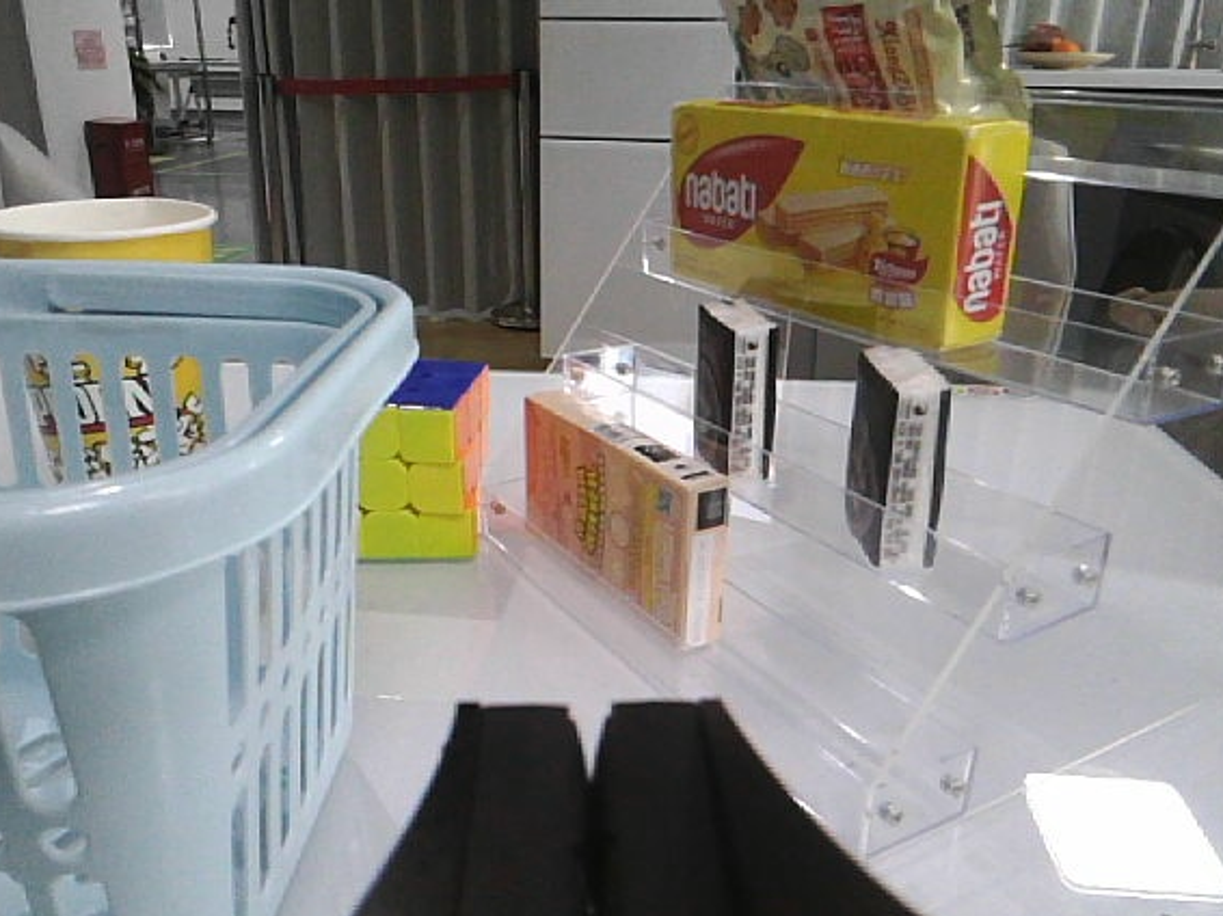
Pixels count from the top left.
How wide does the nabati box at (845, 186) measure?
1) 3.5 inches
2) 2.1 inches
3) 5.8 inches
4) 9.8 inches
1) 3.5 inches
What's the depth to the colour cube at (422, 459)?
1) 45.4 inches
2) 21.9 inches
2) 21.9 inches
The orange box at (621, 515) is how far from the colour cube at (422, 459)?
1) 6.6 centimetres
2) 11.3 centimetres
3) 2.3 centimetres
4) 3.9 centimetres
2) 11.3 centimetres
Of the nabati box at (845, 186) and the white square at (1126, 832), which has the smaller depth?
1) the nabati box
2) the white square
2) the white square
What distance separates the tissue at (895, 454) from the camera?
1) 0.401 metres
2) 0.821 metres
1) 0.401 metres
